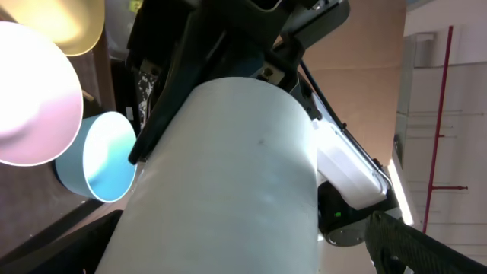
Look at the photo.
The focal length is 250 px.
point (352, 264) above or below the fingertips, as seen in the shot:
below
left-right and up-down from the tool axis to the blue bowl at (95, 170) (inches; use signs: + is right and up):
-8.7, -5.1
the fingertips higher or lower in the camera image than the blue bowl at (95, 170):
lower
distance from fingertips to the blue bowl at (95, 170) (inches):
13.6
